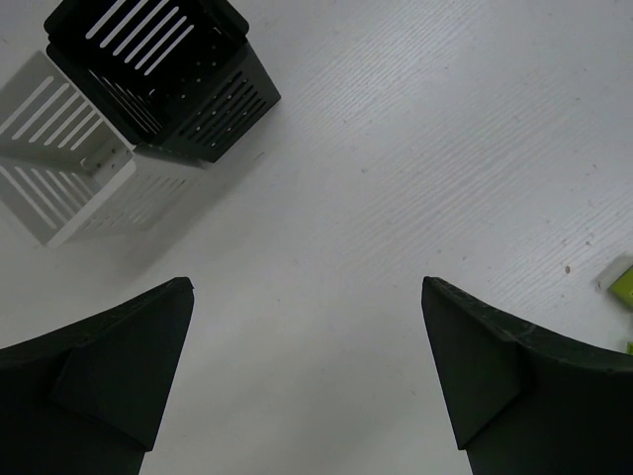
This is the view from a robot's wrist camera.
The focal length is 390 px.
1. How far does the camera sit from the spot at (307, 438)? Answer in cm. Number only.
32.3
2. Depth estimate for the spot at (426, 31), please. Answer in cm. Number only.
28.4
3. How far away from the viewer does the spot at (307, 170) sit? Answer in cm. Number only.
30.1
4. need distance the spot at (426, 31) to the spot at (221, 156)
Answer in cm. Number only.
18.2
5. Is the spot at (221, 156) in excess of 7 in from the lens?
Yep.
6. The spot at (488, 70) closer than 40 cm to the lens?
Yep.
